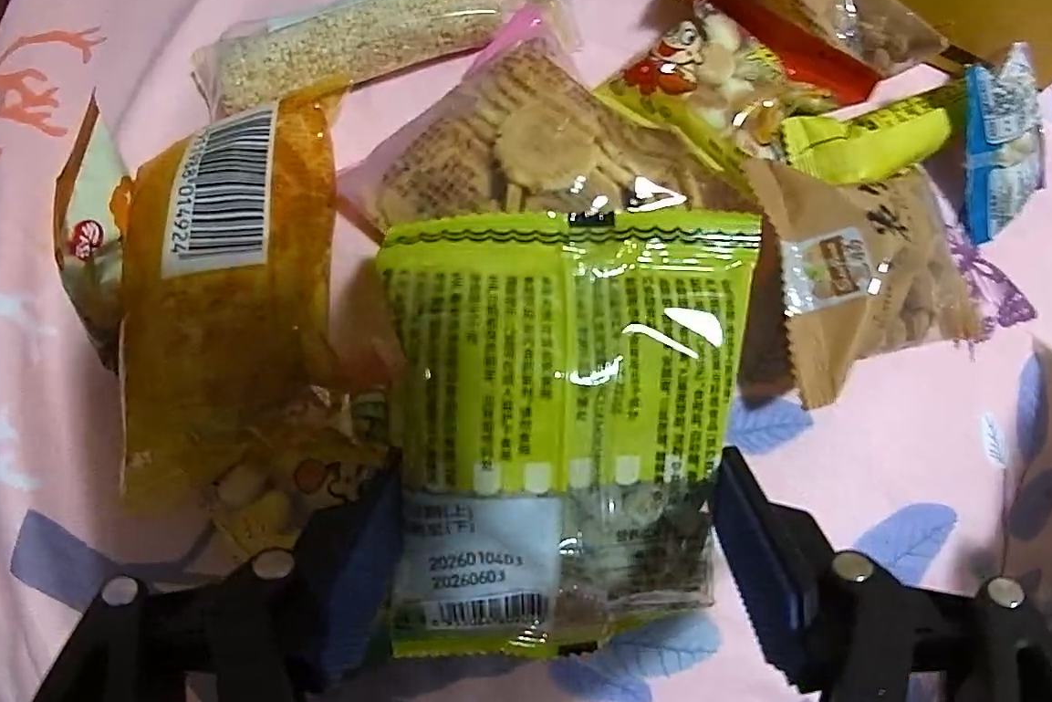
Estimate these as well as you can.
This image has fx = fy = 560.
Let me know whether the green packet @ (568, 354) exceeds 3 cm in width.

yes

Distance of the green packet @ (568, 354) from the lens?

10.3 cm

